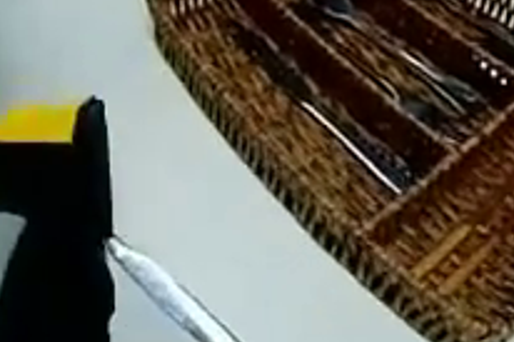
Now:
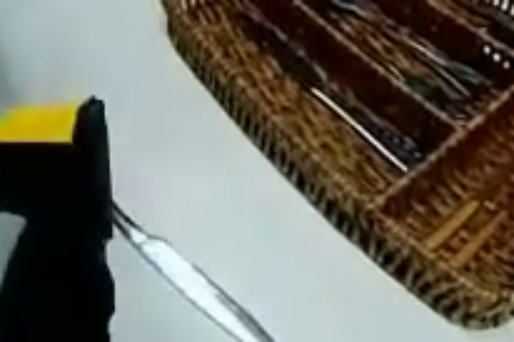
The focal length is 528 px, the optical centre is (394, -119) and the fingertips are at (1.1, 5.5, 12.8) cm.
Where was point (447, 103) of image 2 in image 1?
[442, 122]
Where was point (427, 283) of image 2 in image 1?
[416, 310]
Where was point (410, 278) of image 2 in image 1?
[399, 303]
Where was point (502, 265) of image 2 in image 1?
[494, 291]
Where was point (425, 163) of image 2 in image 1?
[416, 186]
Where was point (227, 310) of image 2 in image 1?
[213, 330]
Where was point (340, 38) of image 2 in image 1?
[332, 51]
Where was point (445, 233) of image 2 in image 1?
[436, 258]
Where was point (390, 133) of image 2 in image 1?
[382, 151]
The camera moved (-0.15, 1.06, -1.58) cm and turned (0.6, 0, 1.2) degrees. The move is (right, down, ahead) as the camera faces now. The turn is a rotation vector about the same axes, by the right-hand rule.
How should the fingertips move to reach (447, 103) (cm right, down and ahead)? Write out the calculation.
In image 1: (442, 122)
Lens distortion: too large to triangulate
Depth ~ 36.1 cm
Right of the camera ~ 3.9 cm
Down from the camera ~ 16.3 cm
From the fingertips = (right, down, depth) - fingertips = (3.9, 16.3, 36.1) - (1.1, 5.5, 12.8) = (2.8, 10.8, 23.3) cm
Between the fingers? no
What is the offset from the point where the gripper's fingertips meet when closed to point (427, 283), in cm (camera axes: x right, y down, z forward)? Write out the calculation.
In image 1: (416, 310)
Lens distortion: too large to triangulate
Depth ~ 21.9 cm
Right of the camera ~ 1.7 cm
Down from the camera ~ 21.3 cm
From the fingertips = (right, down, depth) - fingertips = (1.7, 21.3, 21.9) - (1.1, 5.5, 12.8) = (0.6, 15.8, 9.1) cm
Between the fingers? no
